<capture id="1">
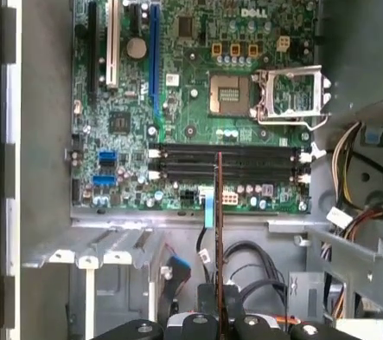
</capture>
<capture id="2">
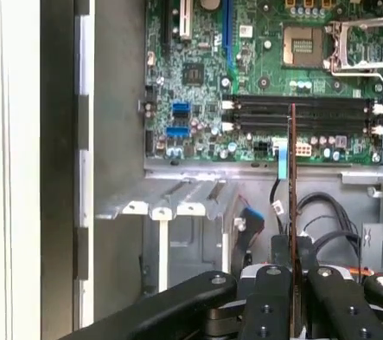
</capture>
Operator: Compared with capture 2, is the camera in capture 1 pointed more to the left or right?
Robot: right
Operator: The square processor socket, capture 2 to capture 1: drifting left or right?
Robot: left
